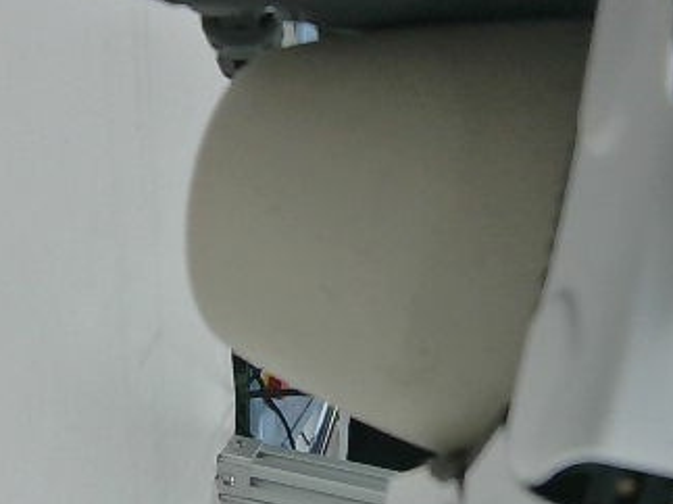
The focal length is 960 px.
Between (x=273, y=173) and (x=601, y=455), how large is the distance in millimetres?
55

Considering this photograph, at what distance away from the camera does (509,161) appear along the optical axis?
0.105 meters

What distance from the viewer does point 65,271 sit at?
0.449 metres

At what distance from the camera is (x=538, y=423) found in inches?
3.39

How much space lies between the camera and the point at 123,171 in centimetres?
49.0

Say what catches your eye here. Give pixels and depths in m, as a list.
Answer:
- cup (390, 257): 0.110 m

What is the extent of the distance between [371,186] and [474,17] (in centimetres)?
2.3

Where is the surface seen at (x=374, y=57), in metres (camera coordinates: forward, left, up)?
(0.119, -0.005, 0.024)

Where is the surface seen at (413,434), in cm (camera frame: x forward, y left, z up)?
(11.8, -0.9, -2.2)

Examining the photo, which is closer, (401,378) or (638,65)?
(638,65)

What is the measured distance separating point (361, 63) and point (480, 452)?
0.049 metres

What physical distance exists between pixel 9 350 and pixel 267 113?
1.067 ft

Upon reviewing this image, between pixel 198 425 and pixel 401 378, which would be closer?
pixel 401 378

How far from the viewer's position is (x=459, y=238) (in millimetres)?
106

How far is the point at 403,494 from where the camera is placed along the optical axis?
12.4 centimetres

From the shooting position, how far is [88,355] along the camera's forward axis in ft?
1.584

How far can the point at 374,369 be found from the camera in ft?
0.374

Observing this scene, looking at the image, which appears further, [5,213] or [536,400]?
[5,213]
